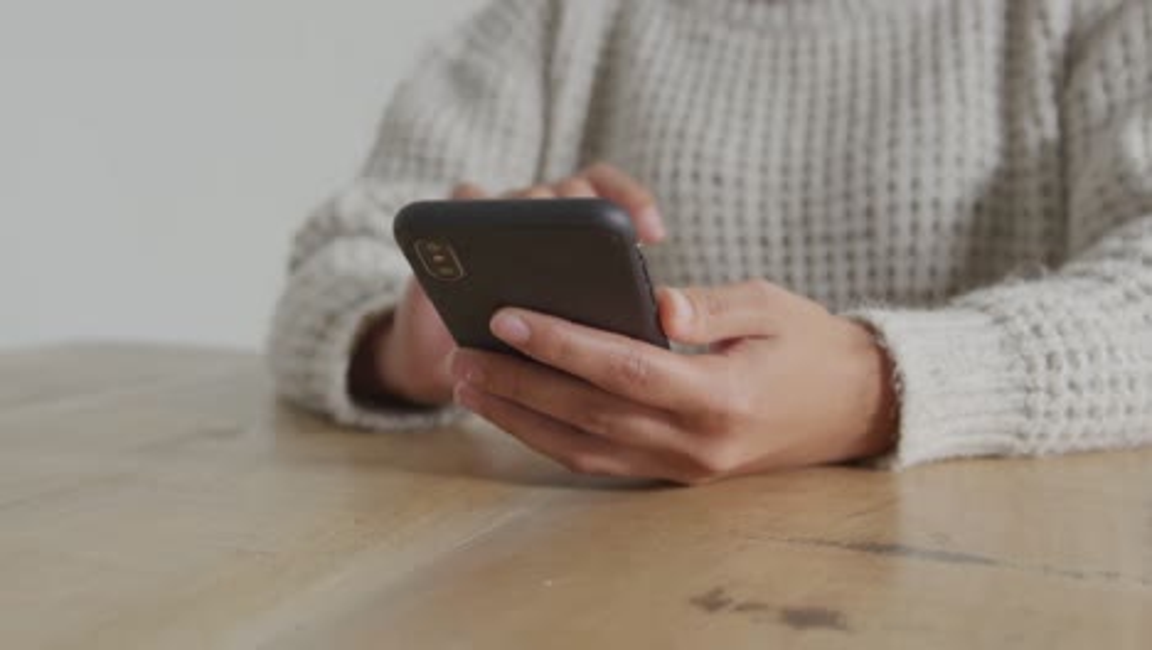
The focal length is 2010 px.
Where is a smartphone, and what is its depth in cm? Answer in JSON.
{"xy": [530, 264], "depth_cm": 59.5}
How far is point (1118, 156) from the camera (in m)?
0.77
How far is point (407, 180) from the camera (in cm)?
88.8
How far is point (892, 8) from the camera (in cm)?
87.8
